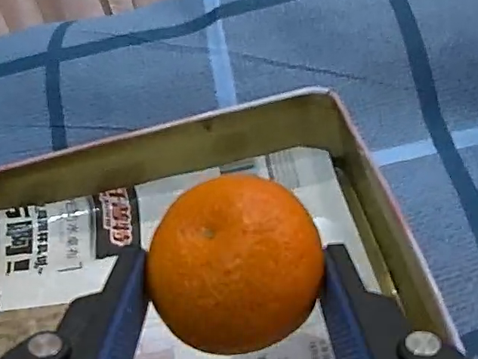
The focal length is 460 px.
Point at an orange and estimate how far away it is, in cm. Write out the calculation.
Pixel: (237, 252)
Endpoints: (156, 309), (312, 220)
Apparent size = √((312 - 156)² + (309 - 220)²) = 180 px
True size ≈ 4.3 cm
Depth = focal length · true size / apparent size = 460 · 4.3 / 180 = 11.0 cm
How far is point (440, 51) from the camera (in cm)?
22.2
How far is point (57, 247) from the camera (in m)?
0.209
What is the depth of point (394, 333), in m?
0.081
